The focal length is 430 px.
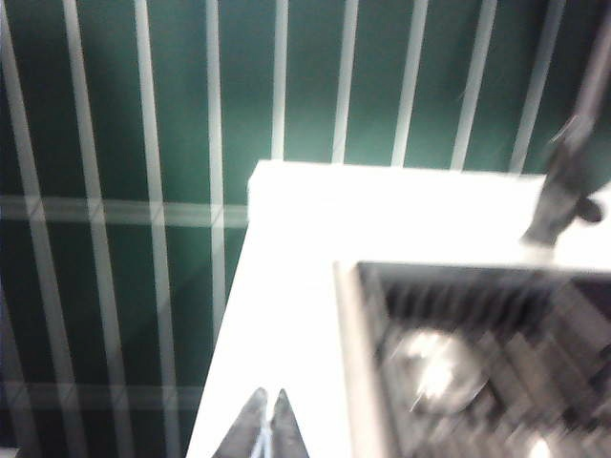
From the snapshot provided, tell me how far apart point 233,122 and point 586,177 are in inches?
15.08

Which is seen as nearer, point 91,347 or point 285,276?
point 285,276

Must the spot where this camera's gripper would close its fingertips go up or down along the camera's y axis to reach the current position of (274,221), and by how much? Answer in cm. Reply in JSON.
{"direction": "up", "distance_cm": 4.8}

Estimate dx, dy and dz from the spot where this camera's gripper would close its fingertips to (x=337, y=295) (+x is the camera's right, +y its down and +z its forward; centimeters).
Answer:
(3.1, 2.1, 29.3)

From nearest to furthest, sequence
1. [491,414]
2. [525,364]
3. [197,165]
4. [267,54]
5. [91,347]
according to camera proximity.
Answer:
[491,414]
[525,364]
[267,54]
[197,165]
[91,347]

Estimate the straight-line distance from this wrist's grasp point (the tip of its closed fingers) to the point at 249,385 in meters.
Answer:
0.203

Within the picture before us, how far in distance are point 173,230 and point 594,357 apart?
487 mm

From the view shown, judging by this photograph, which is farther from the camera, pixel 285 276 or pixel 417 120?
pixel 417 120

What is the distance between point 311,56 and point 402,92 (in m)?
0.115

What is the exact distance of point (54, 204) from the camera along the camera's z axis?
22.08 inches

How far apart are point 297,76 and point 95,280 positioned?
38.8 cm

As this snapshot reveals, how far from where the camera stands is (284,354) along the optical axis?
0.314 m

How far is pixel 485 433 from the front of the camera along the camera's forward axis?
1.134 feet

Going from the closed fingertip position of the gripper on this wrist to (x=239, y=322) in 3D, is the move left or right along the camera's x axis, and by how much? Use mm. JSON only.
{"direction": "left", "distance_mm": 50}

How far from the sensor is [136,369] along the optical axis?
2.169 ft

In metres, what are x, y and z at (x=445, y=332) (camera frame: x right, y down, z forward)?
(0.139, 0.108, 0.458)

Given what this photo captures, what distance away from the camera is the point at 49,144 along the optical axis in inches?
20.92

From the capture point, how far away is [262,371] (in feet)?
0.976

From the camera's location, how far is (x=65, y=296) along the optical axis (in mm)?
612

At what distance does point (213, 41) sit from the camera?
49.1 centimetres

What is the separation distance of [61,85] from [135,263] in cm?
23.7

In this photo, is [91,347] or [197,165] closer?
[197,165]

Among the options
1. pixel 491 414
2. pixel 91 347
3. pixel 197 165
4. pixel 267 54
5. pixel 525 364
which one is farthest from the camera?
pixel 91 347

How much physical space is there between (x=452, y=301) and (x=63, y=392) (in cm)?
60.4

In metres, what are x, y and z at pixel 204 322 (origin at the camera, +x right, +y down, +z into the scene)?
(-0.159, 0.134, 0.634)

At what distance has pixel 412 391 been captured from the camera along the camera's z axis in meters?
0.369

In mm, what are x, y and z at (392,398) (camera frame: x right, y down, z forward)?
(54, 114, 294)
